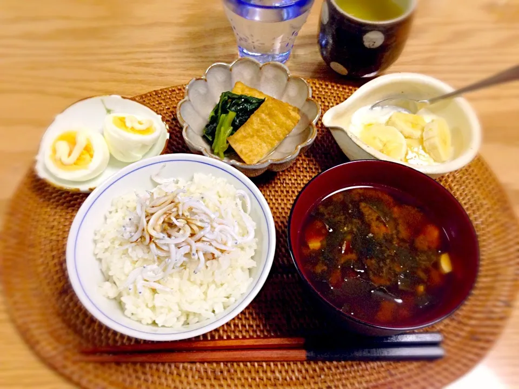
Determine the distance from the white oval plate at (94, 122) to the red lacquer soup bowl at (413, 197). Approximately 242 millimetres
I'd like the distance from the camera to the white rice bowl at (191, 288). Approximately 301 millimetres
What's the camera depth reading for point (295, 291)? Approximately 319 millimetres
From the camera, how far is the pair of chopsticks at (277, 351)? Approximately 291 millimetres
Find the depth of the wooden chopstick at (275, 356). Approximately 289 millimetres
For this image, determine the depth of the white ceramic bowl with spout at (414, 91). Approximately 379 millimetres
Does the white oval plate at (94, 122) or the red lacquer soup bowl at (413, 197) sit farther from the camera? The white oval plate
